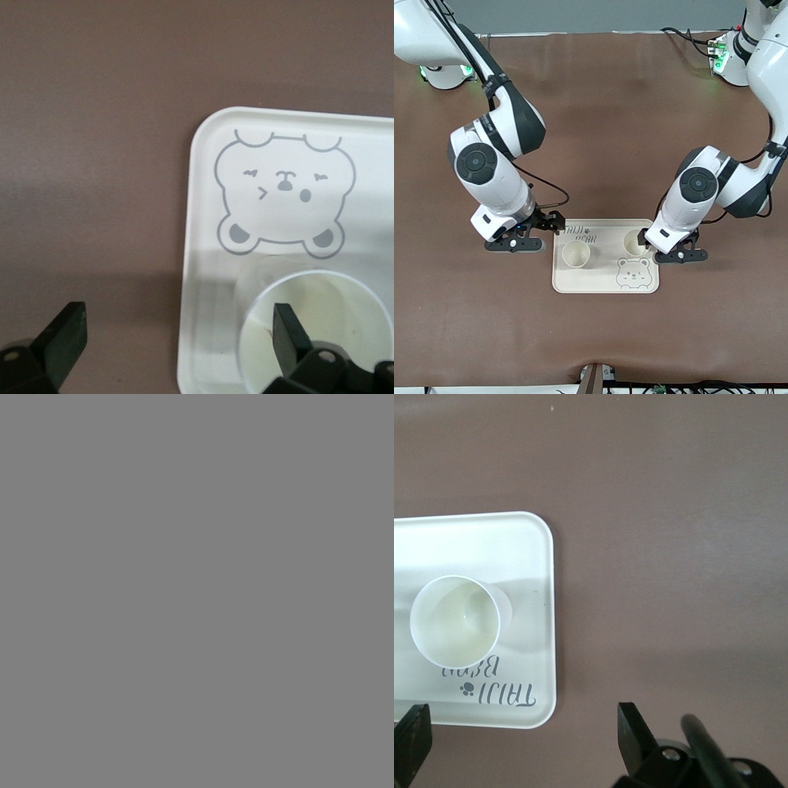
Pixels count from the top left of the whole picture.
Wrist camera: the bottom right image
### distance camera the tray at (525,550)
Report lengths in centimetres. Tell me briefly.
The depth at the tray at (525,550) is 32.5 cm.

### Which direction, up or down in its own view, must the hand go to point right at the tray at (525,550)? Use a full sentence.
Aiming the end effector at the tray at (525,550) requires, in the camera image, a move up.

